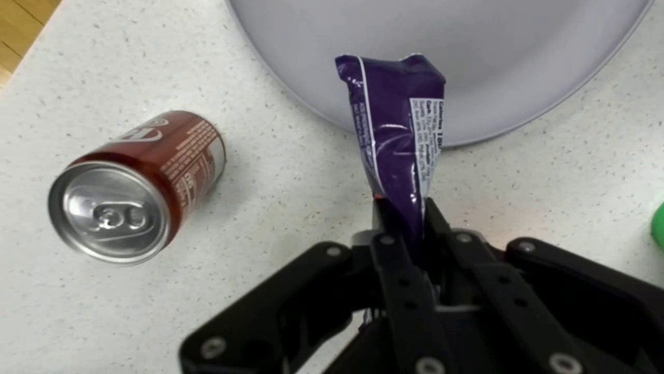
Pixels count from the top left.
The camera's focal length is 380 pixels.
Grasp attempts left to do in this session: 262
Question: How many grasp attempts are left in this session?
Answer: There are 262 grasp attempts left in this session.

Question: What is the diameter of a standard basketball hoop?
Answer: 18 inches (about 46 cm)

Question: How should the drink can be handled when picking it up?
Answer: Grip it gently around its sides so the thin metal doesn't dent.

Question: How much distance separates the camera from the point at (159, 29)? I need it in centimetres. Number only.
Answer: 23.9

Question: Which is nearer to us in this shot, the purple wrapped bar near (392, 120) or the point at (335, 17)?
Answer: purple wrapped bar near (392, 120)

Question: How long would a straight line from the purple wrapped bar near (392, 120) to the point at (335, 17) be? I need it in centimetres. Number only.
Answer: 12.4

Question: What's the range from the camera to the point at (79, 87)? I need it in centimetres. Number only.
Answer: 25.2

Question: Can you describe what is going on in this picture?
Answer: A black gripper is holding a shiny purple wrapper by one end, near the edge of a grey plate. A reddish-brown drink can is on the speckled white surface to the left, and part of something green shows at the right edge.

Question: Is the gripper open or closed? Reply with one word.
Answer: Closed

